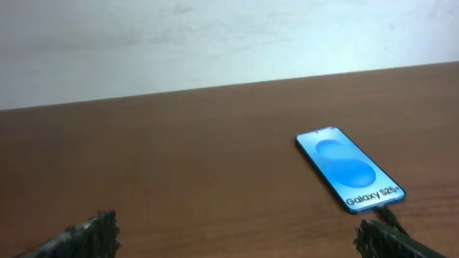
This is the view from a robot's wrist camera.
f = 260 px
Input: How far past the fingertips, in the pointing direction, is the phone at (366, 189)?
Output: 188 millimeters
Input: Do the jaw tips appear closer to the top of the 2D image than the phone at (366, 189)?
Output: no
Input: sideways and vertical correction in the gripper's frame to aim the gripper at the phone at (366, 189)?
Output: right: 150 millimeters / down: 123 millimeters
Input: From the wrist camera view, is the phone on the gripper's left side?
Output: no
